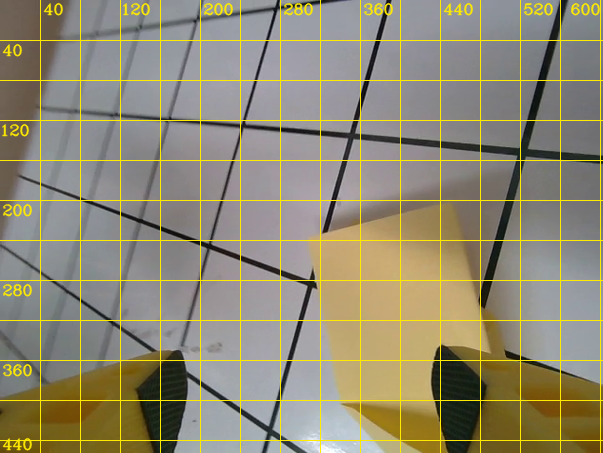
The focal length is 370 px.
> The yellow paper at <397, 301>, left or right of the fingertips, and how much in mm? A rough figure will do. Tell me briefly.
It comes to 47 mm right.
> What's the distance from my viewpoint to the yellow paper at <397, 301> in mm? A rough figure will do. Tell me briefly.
Estimated at 191 mm.
